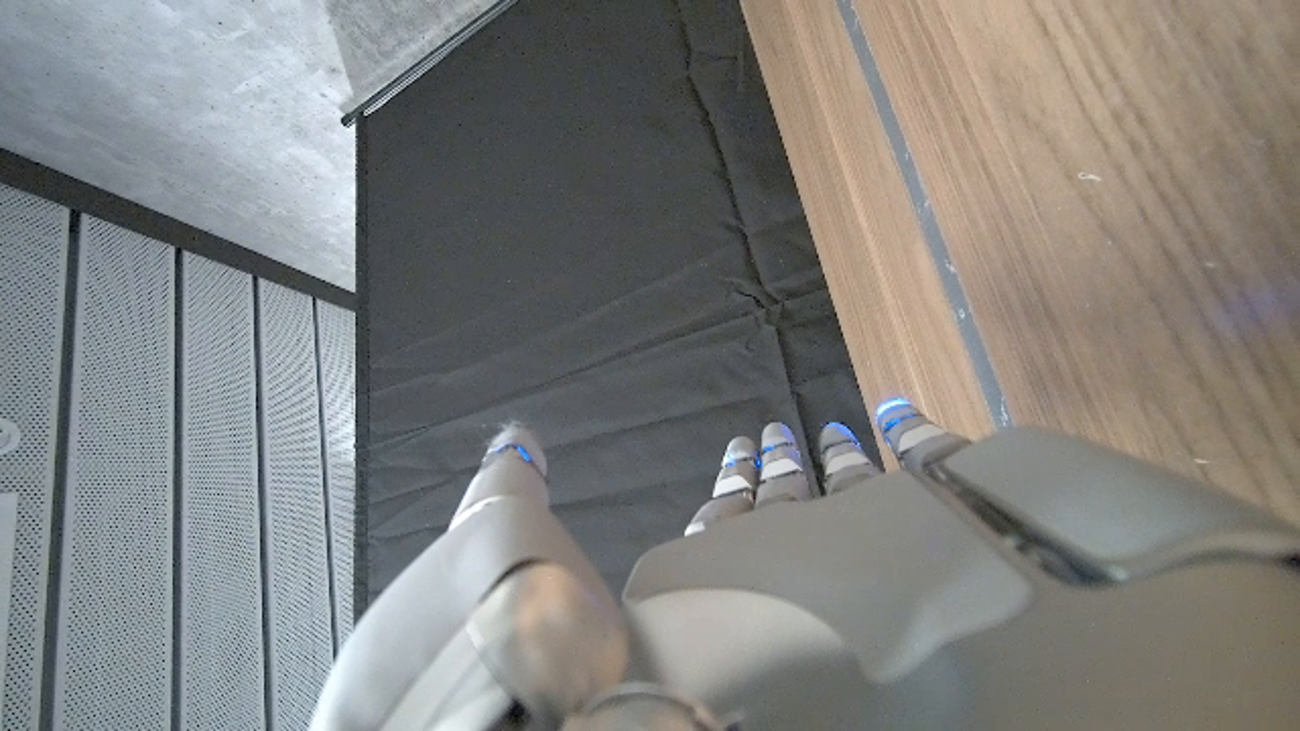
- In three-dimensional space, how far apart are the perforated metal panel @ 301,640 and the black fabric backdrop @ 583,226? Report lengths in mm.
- I'd say 1416 mm.
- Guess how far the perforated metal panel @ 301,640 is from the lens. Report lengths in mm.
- Close to 1315 mm.
